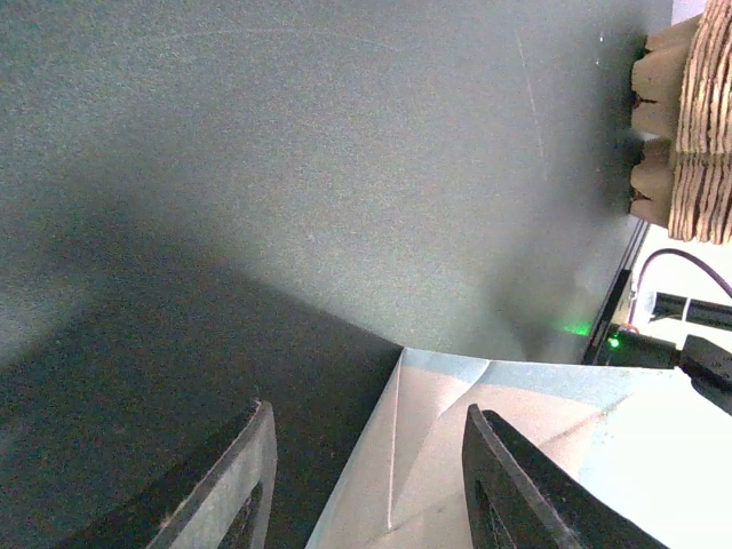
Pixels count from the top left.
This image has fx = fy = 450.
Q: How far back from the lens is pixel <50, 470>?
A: 91 mm.
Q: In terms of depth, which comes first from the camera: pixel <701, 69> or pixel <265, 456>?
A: Pixel <265, 456>.
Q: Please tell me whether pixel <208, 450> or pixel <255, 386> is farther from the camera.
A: Pixel <255, 386>.
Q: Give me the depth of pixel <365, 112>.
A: 138 mm.
